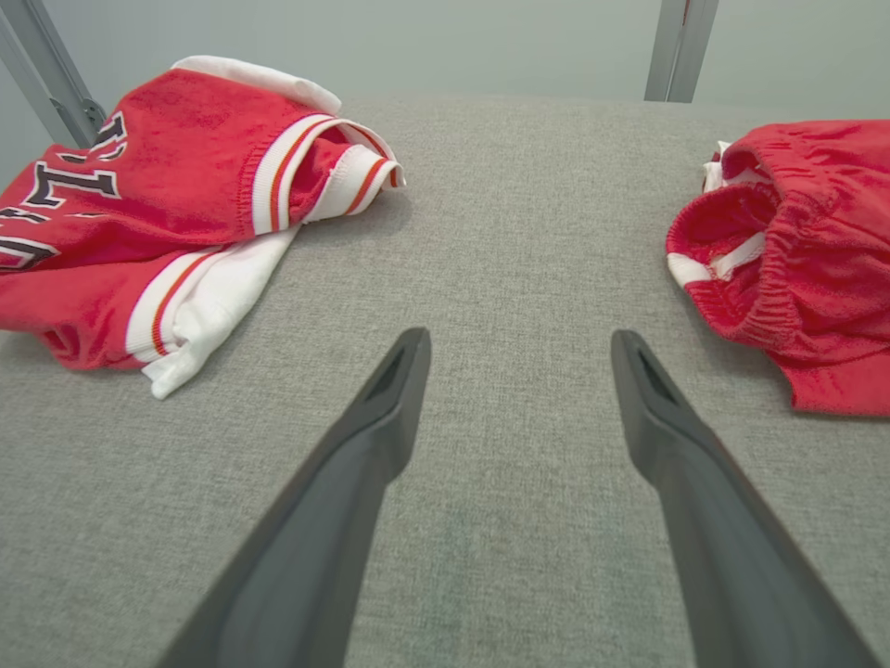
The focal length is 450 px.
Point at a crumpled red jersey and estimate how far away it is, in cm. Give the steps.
Position in the image: (145, 205)
Endpoints: (38, 337), (317, 84)
Apparent size = √((317 − 38)² + (337 − 84)²) = 377 px
Actual size ≈ 16.6 cm
Depth = focal length × actual size ÷ apparent size = 450 × 16.6 ÷ 377 = 19.8 cm
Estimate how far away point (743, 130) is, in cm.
33.2
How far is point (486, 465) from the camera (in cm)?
15.5
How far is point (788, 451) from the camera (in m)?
0.156
